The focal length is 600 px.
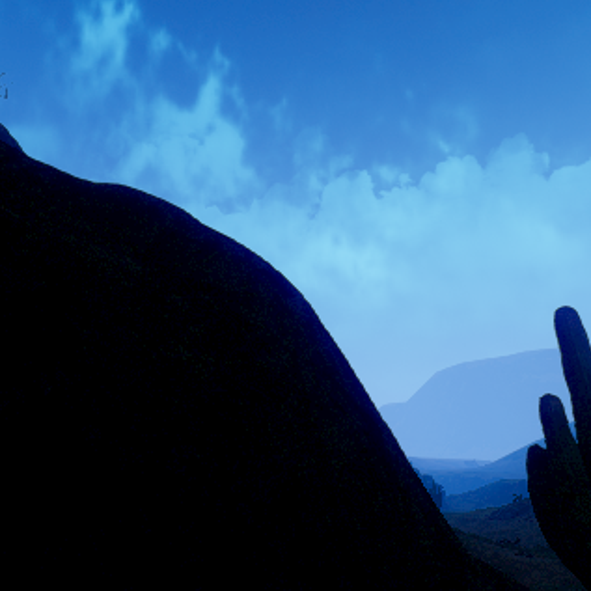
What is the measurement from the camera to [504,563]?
1953cm

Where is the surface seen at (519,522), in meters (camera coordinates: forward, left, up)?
(37.37, -11.54, -11.85)

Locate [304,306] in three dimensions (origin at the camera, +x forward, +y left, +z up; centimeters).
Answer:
(700, -7, -10)

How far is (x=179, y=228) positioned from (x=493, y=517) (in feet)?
142

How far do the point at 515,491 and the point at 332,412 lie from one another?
85.0 meters

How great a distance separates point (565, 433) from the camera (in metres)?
8.10

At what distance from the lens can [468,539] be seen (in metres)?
21.8

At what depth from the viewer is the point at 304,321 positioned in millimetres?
6644

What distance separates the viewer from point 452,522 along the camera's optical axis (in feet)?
150

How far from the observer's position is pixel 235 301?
5881mm

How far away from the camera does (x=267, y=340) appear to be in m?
5.75

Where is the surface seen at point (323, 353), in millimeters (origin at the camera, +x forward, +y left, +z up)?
(6442, -245, -562)

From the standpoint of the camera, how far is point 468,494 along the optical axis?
288 ft

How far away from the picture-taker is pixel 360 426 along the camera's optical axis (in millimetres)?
6046
